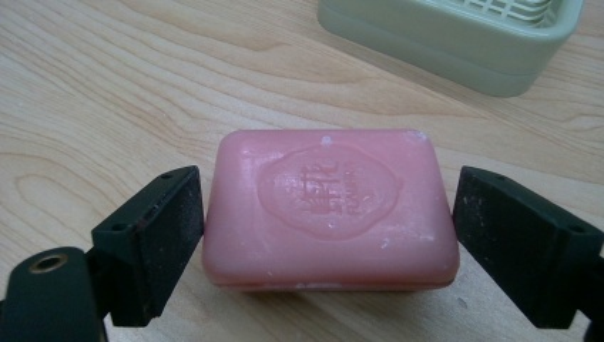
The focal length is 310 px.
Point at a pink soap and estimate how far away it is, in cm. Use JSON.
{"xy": [331, 207], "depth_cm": 8.2}
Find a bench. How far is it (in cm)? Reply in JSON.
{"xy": [107, 86], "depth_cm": 15.7}
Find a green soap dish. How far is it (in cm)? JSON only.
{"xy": [456, 43], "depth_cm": 14.4}
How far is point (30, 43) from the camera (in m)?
0.174
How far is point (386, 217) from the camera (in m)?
0.081
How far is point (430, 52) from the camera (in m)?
0.153
